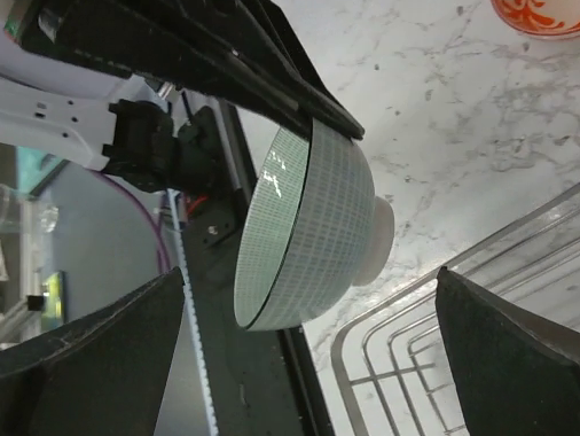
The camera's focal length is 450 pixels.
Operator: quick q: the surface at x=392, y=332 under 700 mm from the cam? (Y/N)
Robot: Y
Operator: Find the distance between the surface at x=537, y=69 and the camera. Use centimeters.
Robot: Approximately 35.7 cm.
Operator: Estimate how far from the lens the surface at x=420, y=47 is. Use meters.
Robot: It's about 0.434 m away.
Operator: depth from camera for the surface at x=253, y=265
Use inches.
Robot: About 10.0 in from the camera.
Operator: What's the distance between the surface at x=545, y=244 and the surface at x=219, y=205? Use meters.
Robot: 0.367 m
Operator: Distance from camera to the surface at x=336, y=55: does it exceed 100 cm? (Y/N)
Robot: N
